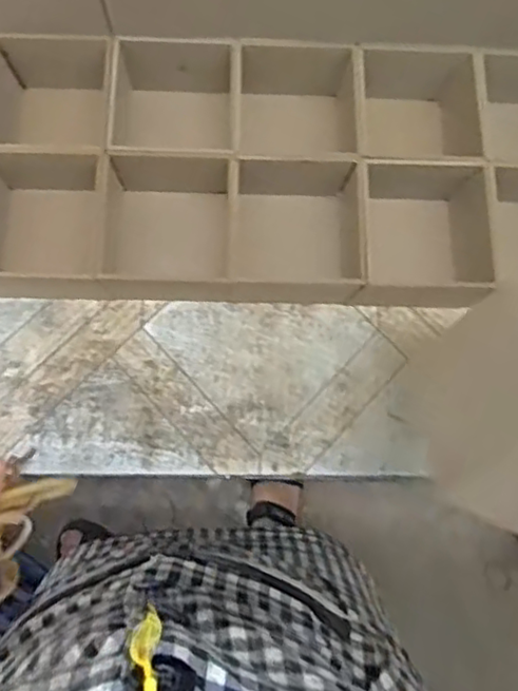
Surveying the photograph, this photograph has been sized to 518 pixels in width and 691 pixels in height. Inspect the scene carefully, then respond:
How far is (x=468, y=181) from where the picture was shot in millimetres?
594

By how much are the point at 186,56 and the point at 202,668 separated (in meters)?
0.502

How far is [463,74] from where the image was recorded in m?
0.613

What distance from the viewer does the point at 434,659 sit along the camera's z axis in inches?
58.05

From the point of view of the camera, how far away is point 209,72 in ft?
1.967

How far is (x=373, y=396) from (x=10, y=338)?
1.145ft

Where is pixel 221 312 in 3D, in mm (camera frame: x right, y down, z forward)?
(-38, -37, 647)

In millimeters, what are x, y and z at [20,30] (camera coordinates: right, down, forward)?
(-210, -277, 528)

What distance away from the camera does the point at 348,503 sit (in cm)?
145.8

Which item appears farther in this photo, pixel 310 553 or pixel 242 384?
pixel 310 553

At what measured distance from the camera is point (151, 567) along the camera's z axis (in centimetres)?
50.1

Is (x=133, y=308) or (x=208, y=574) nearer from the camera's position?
(x=208, y=574)

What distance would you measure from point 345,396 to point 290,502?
0.672m

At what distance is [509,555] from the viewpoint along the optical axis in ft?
4.545

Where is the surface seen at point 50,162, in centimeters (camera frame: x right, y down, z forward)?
(-18.5, -16.3, 55.5)

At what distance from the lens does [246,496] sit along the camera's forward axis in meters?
1.343

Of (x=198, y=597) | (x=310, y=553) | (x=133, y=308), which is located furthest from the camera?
(x=310, y=553)

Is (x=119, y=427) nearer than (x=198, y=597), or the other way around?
(x=198, y=597)

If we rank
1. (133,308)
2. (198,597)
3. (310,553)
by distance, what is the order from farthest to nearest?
1. (310,553)
2. (133,308)
3. (198,597)

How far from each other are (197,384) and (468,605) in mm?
1035

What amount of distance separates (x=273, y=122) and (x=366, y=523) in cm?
99.0

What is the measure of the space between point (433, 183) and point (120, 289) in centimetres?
30.6

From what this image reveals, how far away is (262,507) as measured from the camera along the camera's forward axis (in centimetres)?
127.2
